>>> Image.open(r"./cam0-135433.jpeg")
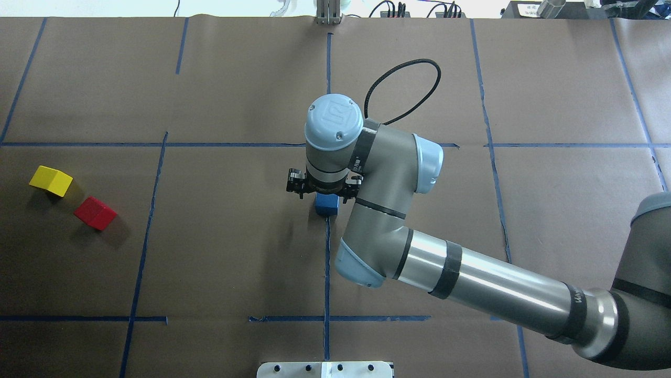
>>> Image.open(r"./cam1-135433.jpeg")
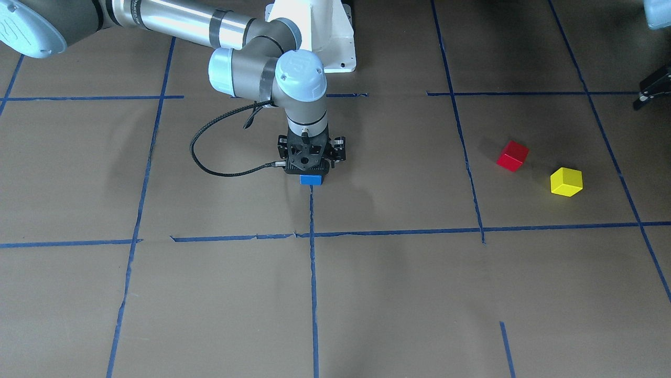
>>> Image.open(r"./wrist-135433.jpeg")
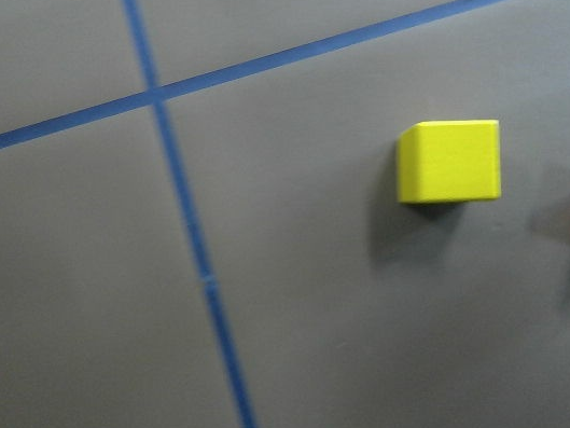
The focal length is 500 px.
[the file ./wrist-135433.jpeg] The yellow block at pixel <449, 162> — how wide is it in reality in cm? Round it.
7
